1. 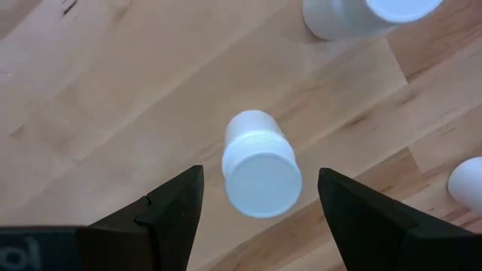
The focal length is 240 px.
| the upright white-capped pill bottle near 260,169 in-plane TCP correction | 0.2 cm left, then 0.5 cm up. |
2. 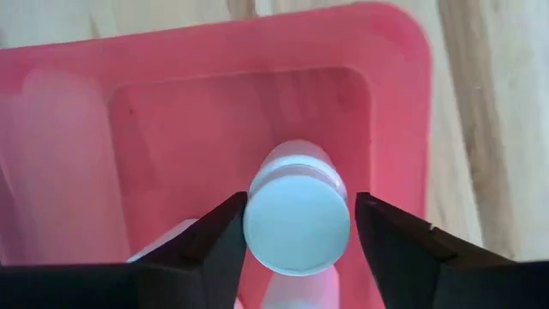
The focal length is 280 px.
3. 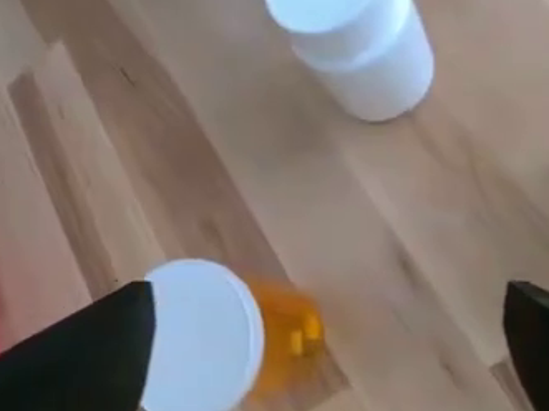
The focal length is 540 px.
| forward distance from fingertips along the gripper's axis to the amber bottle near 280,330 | 5.9 cm. |
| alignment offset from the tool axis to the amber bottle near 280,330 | 1.2 cm left, then 4.6 cm down. |
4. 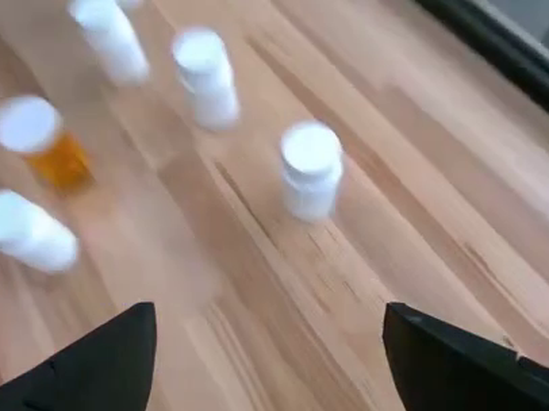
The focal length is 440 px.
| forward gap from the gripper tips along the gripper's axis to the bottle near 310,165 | 17.1 cm. |
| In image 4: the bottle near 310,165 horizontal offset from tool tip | 3.5 cm right. |
